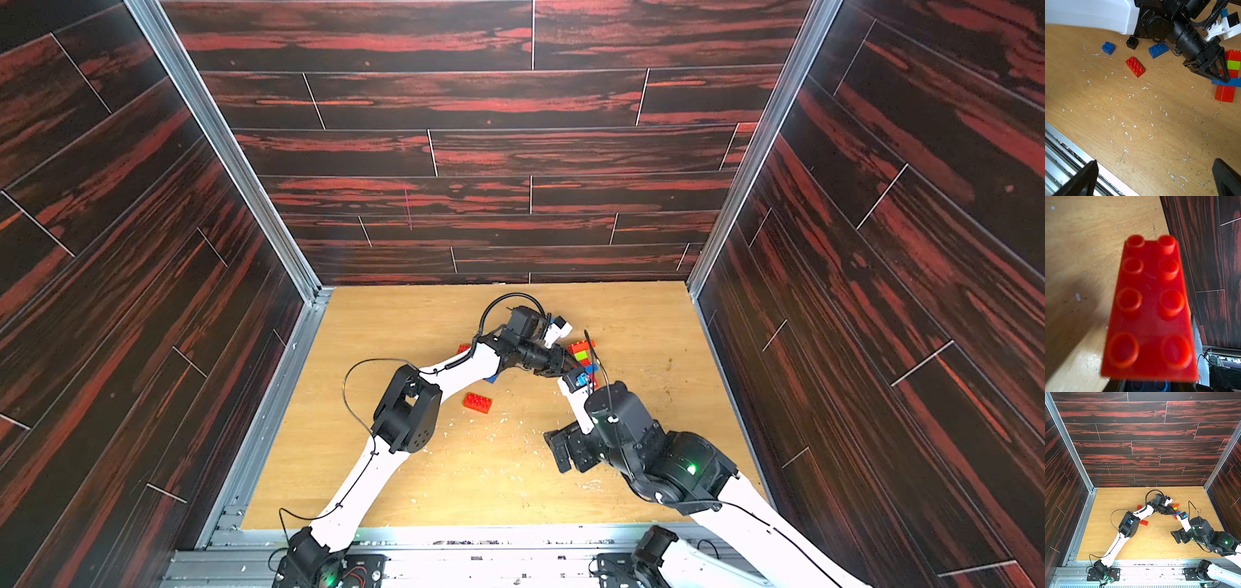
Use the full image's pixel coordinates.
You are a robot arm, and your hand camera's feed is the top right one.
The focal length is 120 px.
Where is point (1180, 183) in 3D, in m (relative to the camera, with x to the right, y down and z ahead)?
(0.093, 0.193, 0.287)

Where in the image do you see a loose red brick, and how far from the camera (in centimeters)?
[1135, 66], 38.8 centimeters

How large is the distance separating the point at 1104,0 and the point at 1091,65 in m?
0.279

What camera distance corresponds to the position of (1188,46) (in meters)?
0.267

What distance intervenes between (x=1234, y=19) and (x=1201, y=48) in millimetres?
100

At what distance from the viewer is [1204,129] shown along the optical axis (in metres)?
0.316

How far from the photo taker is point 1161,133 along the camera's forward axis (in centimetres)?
33.0

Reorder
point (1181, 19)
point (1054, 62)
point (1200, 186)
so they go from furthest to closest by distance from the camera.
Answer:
point (1054, 62) > point (1200, 186) > point (1181, 19)

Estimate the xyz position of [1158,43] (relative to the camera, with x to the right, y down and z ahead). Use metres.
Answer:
(0.056, -0.172, 0.406)

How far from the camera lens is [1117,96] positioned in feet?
1.265

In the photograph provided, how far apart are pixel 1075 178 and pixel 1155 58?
38.4 centimetres

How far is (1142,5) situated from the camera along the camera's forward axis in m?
0.203

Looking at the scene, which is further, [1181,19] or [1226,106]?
[1226,106]

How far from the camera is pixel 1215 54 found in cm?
26.0

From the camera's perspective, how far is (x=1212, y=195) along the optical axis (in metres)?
0.269

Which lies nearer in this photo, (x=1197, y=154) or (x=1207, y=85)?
(x=1197, y=154)

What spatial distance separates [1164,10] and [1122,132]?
11.48 inches

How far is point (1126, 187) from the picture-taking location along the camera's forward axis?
12.05 inches
